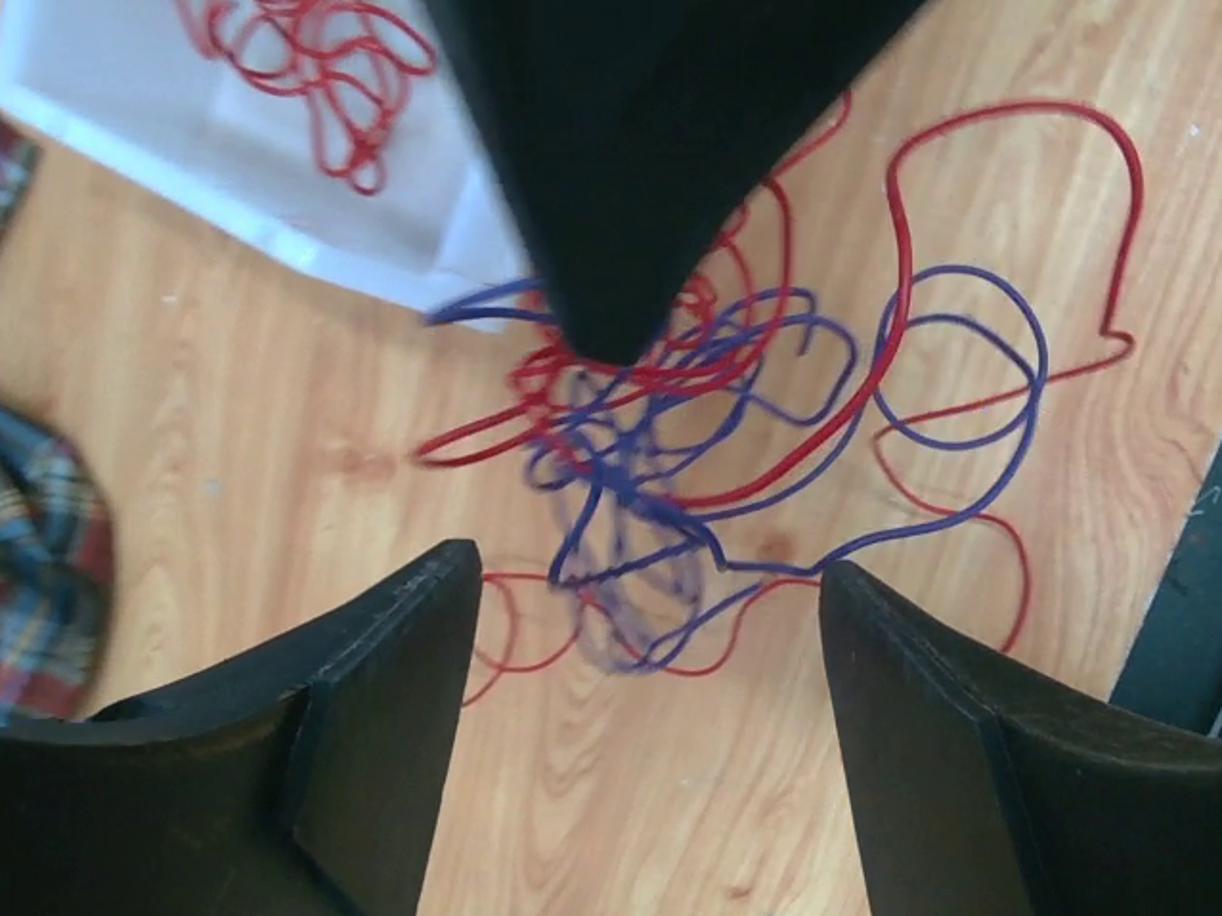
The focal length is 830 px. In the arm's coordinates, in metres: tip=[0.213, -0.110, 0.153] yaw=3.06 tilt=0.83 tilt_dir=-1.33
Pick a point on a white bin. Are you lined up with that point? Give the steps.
White bin: at (98, 75)
Going straight down, the gripper lands at: (789, 485)
Gap right in the picture ~ -0.238 m
Gap up in the picture ~ 0.139 m
Picture right, in the arm's axes = (cos(yaw), sin(yaw)) = (cos(3.06), sin(3.06)) = (-0.997, 0.082)
Picture up, in the arm's axes = (-sin(yaw), cos(yaw)) = (-0.082, -0.997)
Move = gap right * picture right + gap up * picture up = -0.238 * (-0.997, 0.082) + 0.139 * (-0.082, -0.997) = (0.226, -0.158) m
Target = tip + move = (0.213, -0.110) + (0.226, -0.158) = (0.439, -0.268) m
Distance to move = sqrt(0.226**2 + (-0.158)**2) = 0.276 m
Lined up (within 0.02 m)? 0.276 >= 0.02, so no
